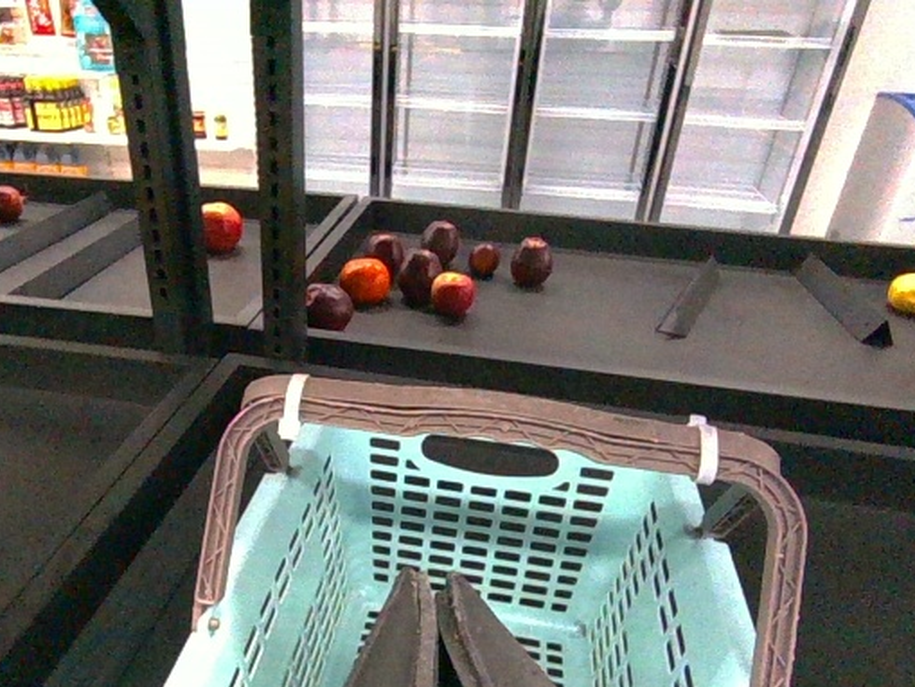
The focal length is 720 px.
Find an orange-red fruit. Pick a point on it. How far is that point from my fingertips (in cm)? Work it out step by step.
Where the fingertips would meet: at (426, 591), depth ~ 10.2 cm
Orange-red fruit: at (367, 283), depth ~ 121.7 cm
Ahead = object depth - fingertip depth = 121.7 - 10.2 = 111.5 cm
Right of the fingertips ~ -0.3 cm
Down from the fingertips ~ -28.7 cm
Straight-line distance = sqrt(ahead**2 + right**2 + down**2) = sqrt(111.5**2 + (-0.3)**2 + (-28.7)**2) = 115.1 cm
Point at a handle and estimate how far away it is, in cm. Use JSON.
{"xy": [610, 439], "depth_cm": 34.2}
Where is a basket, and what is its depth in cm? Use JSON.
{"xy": [586, 556], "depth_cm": 58.0}
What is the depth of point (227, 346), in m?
0.99
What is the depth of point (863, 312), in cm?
121.0
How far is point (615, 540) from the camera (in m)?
0.56
